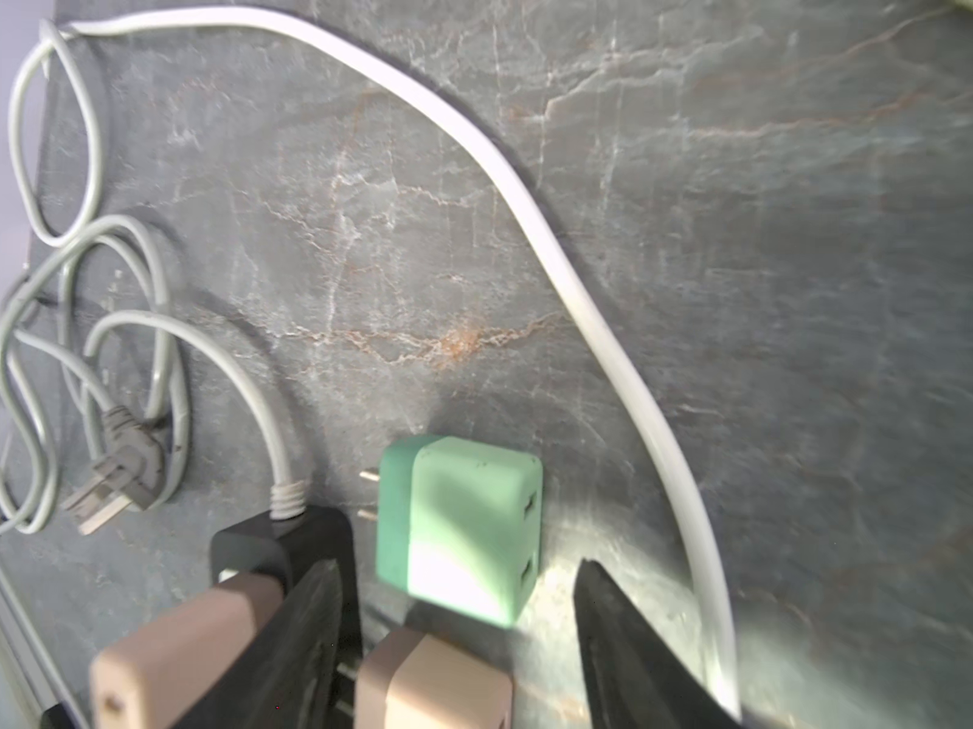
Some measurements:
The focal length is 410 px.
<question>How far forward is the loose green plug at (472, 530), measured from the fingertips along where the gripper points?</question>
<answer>~1.7cm</answer>
